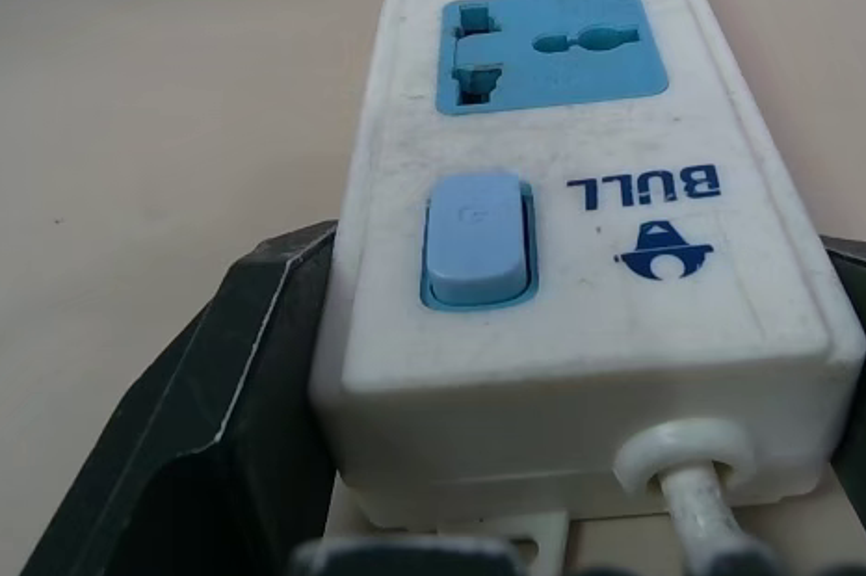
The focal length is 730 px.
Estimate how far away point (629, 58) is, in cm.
10.4
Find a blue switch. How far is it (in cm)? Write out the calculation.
Location: (474, 249)
Edge pixels: (427, 242), (527, 236)
Apparent size = √((527 - 427)² + (242 - 236)²) = 100 px
True size ≈ 1.1 cm
Depth = focal length × true size / apparent size = 730 × 1.1 / 100 = 8.0 cm
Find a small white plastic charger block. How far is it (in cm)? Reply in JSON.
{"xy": [686, 329], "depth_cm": 7.1}
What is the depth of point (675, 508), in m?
0.074
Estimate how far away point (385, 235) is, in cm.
8.3
